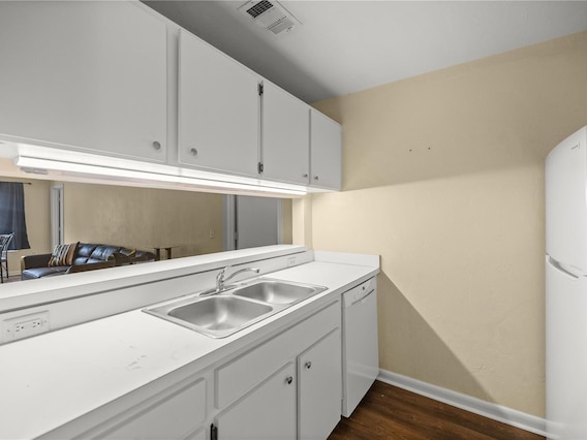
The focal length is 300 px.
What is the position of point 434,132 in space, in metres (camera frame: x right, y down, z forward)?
(1.03, -0.64, 2.16)

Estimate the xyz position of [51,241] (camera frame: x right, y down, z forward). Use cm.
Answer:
(-154, 14, 191)

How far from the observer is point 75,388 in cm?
81

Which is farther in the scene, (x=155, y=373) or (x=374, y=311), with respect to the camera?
(x=374, y=311)

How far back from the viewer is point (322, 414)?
163 centimetres

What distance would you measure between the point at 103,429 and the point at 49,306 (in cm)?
66

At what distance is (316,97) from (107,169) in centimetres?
186

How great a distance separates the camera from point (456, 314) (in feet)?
6.84

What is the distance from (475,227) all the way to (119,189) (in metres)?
2.40

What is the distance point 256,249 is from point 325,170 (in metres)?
0.87

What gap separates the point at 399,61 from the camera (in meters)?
2.04

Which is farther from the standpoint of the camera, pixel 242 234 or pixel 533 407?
pixel 242 234

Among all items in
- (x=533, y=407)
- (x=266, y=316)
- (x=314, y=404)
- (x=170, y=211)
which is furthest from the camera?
(x=170, y=211)

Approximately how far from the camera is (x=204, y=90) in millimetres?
1428

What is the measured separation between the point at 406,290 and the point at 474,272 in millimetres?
489

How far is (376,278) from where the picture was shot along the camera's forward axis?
239 cm

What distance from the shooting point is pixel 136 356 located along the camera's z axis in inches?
38.3

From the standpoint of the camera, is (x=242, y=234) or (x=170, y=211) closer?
(x=170, y=211)

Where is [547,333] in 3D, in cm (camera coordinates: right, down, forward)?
(144, 64, 167)

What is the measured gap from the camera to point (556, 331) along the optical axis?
4.82 ft

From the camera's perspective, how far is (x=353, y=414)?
1.96m

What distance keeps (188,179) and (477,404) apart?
2.36 metres

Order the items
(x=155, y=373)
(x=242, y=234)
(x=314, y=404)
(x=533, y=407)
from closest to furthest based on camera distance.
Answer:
(x=155, y=373) < (x=314, y=404) < (x=533, y=407) < (x=242, y=234)
